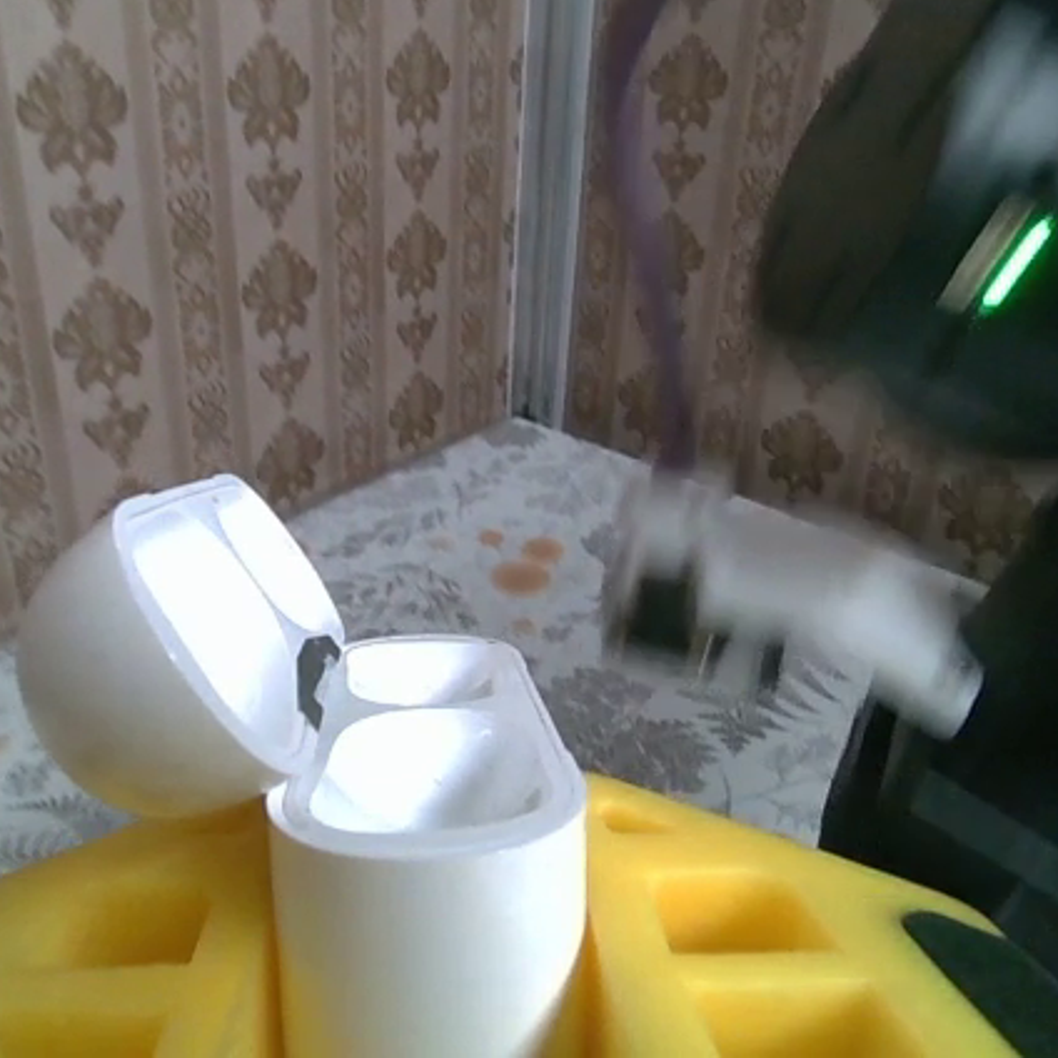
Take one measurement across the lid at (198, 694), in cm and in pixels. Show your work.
Real size ≈ 2.0 cm
Edge pixels: (108, 515), (249, 796)
Apparent size = √((249 − 108)² + (796 − 515)²) = 314 px
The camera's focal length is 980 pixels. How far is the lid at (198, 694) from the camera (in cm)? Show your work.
Depth = focal length × real size ÷ apparent size = 980 × 2.0 ÷ 314 = 6.2 cm
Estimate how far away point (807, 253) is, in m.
0.155
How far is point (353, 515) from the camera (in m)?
0.731
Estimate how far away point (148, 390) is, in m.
0.649
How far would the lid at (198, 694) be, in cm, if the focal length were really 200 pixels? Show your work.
Depth = focal length × real size ÷ apparent size = 200 × 2.0 ÷ 314 = 1.3 cm
